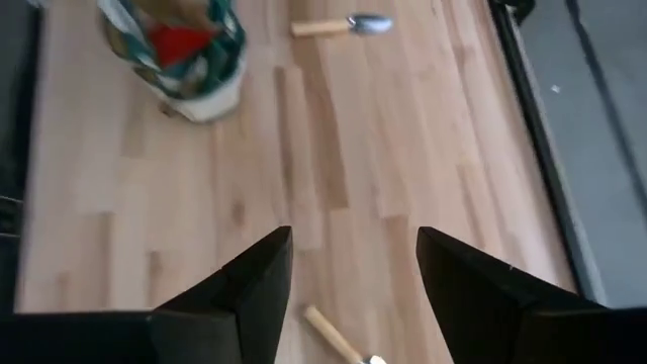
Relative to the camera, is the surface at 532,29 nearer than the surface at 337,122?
No.
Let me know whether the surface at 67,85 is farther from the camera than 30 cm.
Yes.
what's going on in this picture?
a black two-fingered gripper is over a light wood surface with a couple of wooden-handled metal tools and a colorful patterned item on it.
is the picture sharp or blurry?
pretty blurry
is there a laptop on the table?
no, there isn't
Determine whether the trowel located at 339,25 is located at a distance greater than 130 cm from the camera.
No.
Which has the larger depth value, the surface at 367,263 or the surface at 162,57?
The surface at 367,263.
